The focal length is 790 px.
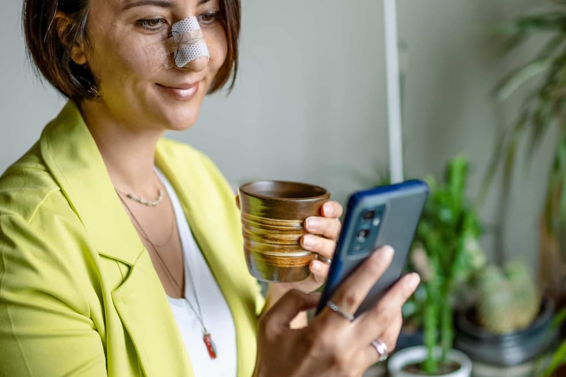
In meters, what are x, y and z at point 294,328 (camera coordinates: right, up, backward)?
(0.01, -0.13, -0.74)

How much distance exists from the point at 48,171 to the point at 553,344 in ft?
4.58

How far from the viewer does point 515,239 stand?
7.27 ft

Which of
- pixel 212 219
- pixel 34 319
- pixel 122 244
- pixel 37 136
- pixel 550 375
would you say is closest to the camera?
pixel 34 319

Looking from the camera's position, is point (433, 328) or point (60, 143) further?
point (433, 328)

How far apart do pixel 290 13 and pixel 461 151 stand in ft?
1.98

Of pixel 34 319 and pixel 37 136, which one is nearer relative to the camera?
pixel 34 319

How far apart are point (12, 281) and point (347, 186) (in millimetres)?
1464

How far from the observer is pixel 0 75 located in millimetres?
2087

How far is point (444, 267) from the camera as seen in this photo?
179 centimetres

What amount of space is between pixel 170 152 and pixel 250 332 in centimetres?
31

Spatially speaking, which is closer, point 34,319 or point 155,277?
point 34,319

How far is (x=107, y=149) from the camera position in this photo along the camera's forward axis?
1.06m

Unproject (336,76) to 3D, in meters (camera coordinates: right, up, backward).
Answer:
(0.15, 0.30, -2.14)

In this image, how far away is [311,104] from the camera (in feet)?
7.06

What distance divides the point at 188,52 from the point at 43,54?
0.19 metres

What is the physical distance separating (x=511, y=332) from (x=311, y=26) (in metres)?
0.95

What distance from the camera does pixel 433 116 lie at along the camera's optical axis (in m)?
2.16

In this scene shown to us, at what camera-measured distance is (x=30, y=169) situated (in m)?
0.94

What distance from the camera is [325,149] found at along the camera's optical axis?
217 centimetres

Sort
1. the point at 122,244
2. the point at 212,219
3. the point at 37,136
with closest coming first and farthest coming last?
the point at 122,244, the point at 212,219, the point at 37,136

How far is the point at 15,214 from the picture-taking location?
844mm

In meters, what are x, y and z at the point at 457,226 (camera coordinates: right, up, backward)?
(0.40, -0.09, -1.80)
